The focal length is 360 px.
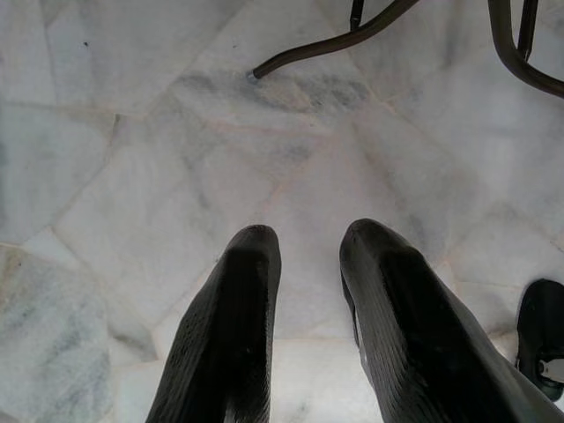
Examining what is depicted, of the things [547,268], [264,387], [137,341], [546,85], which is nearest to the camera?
[264,387]

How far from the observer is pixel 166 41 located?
2.535ft

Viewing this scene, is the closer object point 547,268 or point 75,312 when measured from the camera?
point 547,268

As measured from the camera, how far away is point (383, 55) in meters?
0.683

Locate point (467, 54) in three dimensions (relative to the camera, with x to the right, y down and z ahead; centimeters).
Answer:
(34.1, -29.5, 66.5)

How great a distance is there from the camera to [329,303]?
655 mm

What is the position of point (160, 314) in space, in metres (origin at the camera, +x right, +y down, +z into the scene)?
(-0.243, 0.201, 0.702)

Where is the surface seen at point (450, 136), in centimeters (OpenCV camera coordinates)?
(30.5, -13.9, 65.6)

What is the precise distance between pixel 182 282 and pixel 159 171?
230mm

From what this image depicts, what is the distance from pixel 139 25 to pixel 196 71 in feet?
0.644

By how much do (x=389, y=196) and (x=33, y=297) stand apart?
0.759 metres

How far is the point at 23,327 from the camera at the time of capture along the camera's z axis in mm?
748

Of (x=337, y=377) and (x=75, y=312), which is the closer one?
(x=337, y=377)

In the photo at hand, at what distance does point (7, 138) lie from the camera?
0.823 meters

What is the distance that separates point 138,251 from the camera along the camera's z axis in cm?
72.2

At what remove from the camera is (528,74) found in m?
0.497

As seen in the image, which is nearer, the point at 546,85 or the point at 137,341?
the point at 546,85

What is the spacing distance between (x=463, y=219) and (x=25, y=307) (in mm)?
893

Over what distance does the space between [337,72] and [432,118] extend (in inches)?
7.81

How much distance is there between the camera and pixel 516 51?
1.530ft

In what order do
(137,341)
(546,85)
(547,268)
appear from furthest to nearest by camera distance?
(137,341), (547,268), (546,85)

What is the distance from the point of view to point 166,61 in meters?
0.764

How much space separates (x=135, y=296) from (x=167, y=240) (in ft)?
0.428
